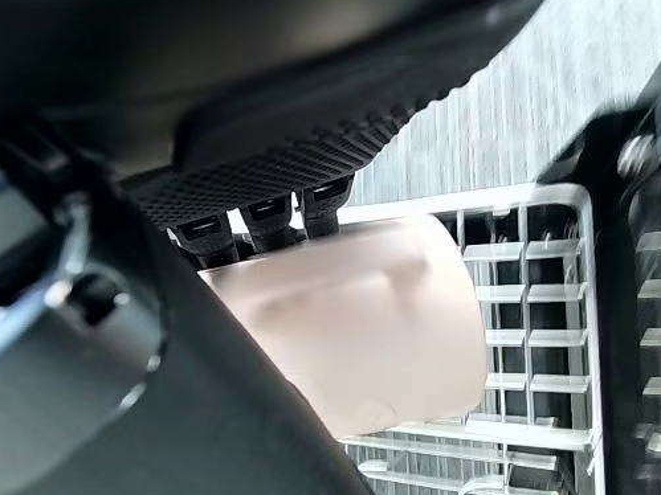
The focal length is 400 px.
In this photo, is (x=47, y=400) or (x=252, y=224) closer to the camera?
(x=47, y=400)

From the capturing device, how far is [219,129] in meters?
0.067

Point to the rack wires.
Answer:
(526,347)

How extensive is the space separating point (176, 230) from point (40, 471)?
77 mm

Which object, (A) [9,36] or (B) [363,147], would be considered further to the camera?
(B) [363,147]

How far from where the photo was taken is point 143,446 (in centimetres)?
5.5

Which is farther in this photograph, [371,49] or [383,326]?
[383,326]

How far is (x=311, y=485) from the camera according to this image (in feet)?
0.238

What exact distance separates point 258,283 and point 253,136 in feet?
0.250

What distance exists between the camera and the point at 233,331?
6.9 centimetres

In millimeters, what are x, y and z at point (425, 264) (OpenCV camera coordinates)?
(34, 6, 142)

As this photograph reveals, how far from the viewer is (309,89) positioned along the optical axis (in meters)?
0.066

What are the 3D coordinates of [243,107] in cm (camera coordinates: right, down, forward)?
(-1.4, -2.2, 6.5)

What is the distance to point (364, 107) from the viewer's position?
0.240 ft

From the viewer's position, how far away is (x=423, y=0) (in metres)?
0.058

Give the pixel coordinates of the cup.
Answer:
(368, 320)

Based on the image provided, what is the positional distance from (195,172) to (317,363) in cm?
8.5

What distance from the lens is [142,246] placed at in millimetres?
59

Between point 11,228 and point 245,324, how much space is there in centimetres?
9.3
